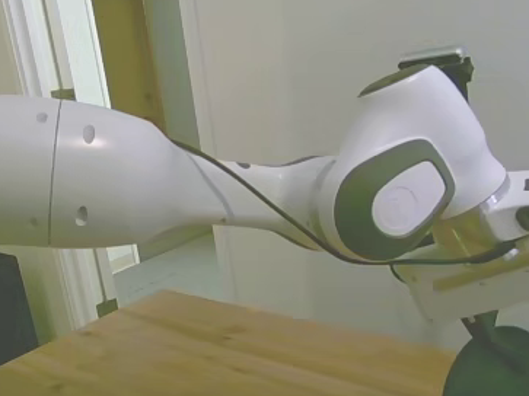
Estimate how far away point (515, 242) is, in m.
0.52
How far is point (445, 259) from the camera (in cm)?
55.9
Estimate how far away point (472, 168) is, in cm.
48.9
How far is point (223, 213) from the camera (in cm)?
53.6
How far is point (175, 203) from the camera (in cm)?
46.9
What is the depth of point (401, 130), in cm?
47.0
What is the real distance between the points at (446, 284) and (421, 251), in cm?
4.1
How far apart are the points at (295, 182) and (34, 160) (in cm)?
25.0
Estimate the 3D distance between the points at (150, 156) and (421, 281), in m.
0.32
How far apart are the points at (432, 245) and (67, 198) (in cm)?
36.3
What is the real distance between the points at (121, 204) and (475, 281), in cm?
35.7
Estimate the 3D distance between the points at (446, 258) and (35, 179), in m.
0.39
